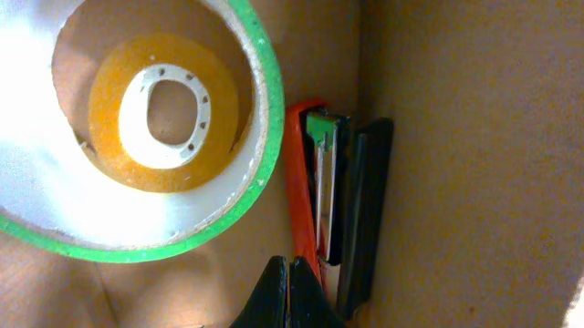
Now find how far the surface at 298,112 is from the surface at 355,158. 32 millimeters
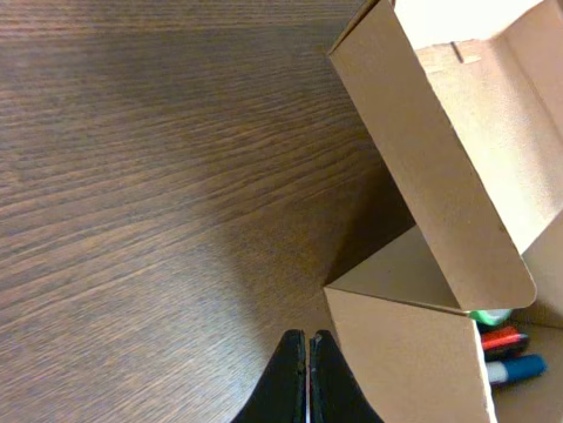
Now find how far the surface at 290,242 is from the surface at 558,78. 229 millimeters
